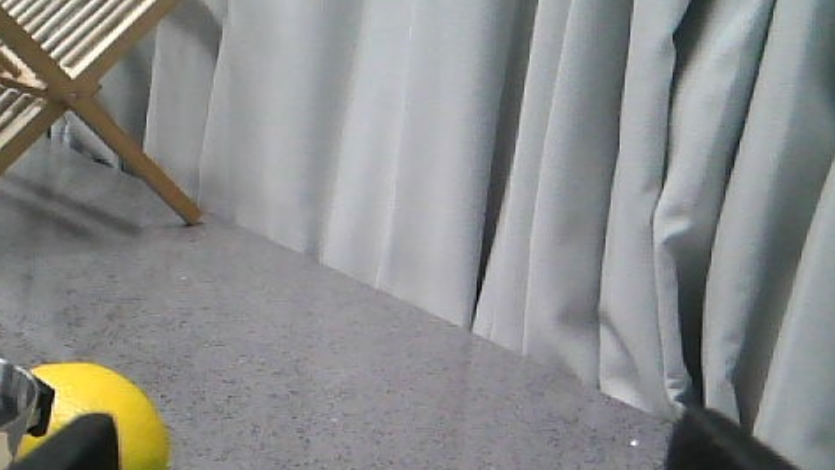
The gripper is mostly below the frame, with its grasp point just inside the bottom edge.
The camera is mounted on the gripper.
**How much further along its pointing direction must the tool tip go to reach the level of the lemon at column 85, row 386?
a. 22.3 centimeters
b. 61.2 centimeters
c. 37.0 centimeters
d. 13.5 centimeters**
a

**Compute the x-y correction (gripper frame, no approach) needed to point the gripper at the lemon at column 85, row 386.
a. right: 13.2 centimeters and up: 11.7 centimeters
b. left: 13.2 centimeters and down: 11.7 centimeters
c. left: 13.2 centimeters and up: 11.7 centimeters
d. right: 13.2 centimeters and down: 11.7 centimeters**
b

